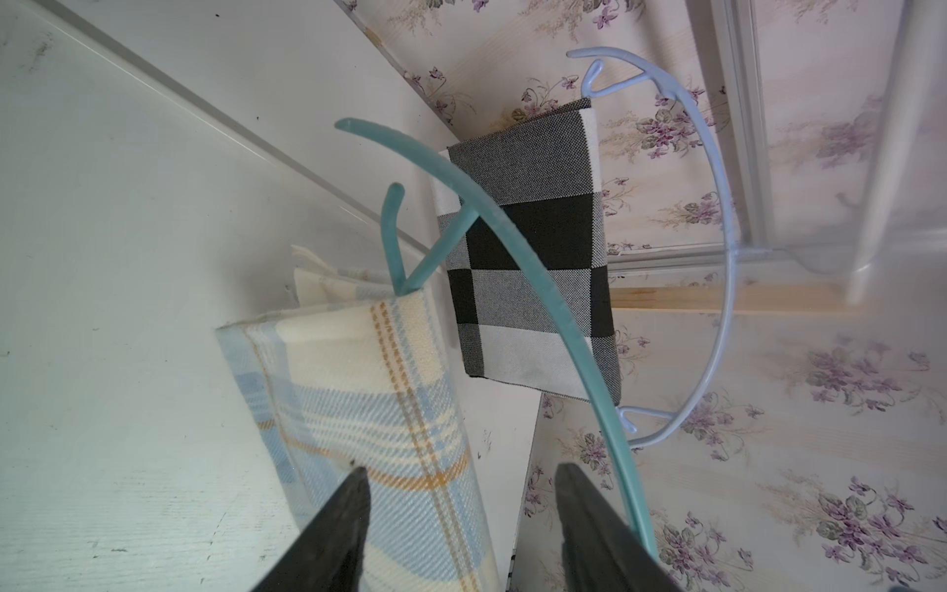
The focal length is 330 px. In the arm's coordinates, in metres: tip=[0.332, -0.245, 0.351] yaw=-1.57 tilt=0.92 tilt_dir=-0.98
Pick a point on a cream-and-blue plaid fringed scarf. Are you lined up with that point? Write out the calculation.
Cream-and-blue plaid fringed scarf: pixel (346, 377)
Spot straight below the gripper: (339, 411)
Gap right in the image ~ 0.002 m
Gap up in the image ~ 0.015 m
Image right, in the arm's axes = (cos(yaw), sin(yaw)) = (cos(-1.57), sin(-1.57)) = (0.001, -1.000)
Image up, in the arm's axes = (-sin(yaw), cos(yaw)) = (1.000, 0.001)
Move = gap right * image right + gap up * image up = 0.002 * (0.001, -1.000) + 0.015 * (1.000, 0.001) = (0.015, -0.002) m
New position = tip + move = (0.332, -0.245) + (0.015, -0.002) = (0.347, -0.247) m
Length of the move = sqrt(0.015**2 + (-0.002)**2) = 0.015 m
Lined up (within 0.02 m)? 0.015 < 0.02, so yes
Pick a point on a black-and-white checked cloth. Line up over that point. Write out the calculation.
Black-and-white checked cloth: pixel (534, 163)
Spot straight below the gripper: (339, 411)
Gap right in the image ~ 0.235 m
Gap up in the image ~ 0.174 m
Image right, in the arm's axes = (cos(yaw), sin(yaw)) = (cos(-1.57), sin(-1.57)) = (0.001, -1.000)
Image up, in the arm's axes = (-sin(yaw), cos(yaw)) = (1.000, 0.001)
Move = gap right * image right + gap up * image up = 0.235 * (0.001, -1.000) + 0.174 * (1.000, 0.001) = (0.174, -0.235) m
New position = tip + move = (0.332, -0.245) + (0.174, -0.235) = (0.506, -0.480) m
Length of the move = sqrt(0.174**2 + (-0.235)**2) = 0.292 m
Lined up already (within 0.02 m)? 0.292 >= 0.02, so no
